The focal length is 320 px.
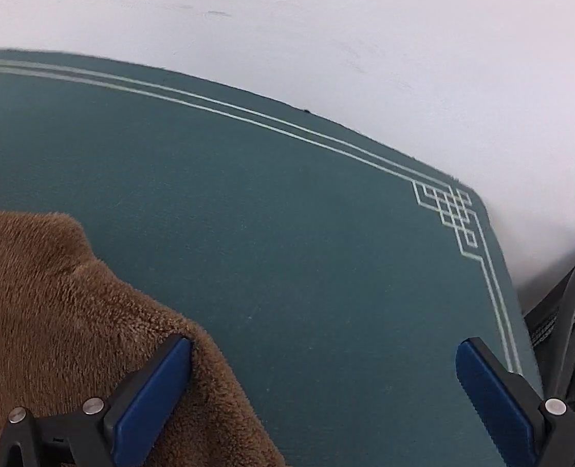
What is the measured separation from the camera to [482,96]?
242mm

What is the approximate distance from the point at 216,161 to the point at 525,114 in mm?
305

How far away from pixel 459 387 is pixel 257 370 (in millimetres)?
119

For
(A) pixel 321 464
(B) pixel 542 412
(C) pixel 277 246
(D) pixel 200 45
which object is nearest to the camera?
(B) pixel 542 412

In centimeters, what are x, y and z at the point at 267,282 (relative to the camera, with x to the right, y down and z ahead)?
(-0.9, 2.3, 15.0)

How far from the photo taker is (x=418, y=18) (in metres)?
0.196

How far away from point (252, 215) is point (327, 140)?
113 millimetres

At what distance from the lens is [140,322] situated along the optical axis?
0.107m

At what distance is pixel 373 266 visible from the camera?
0.594ft

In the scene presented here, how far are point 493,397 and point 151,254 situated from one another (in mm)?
142

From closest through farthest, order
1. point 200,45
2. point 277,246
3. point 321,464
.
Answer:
point 321,464, point 277,246, point 200,45

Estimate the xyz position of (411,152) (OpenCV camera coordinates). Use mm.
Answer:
(122, -82, 293)

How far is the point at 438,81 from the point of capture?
0.785ft

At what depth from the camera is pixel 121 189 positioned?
0.481 ft

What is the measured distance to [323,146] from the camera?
24.0 cm

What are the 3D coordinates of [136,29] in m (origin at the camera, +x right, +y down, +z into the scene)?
(-0.138, -0.178, 0.213)

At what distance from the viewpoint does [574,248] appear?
37.5 cm

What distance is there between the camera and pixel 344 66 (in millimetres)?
241

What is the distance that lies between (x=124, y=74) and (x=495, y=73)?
32.4cm

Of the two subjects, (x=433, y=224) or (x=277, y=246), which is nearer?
(x=277, y=246)

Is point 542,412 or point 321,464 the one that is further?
point 321,464

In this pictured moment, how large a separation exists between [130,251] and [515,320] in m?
0.274

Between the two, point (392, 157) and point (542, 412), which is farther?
point (392, 157)
